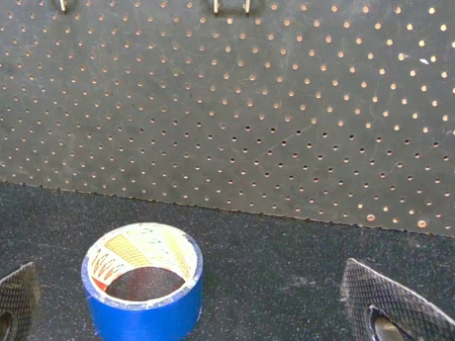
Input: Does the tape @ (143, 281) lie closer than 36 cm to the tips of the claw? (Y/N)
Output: Y.
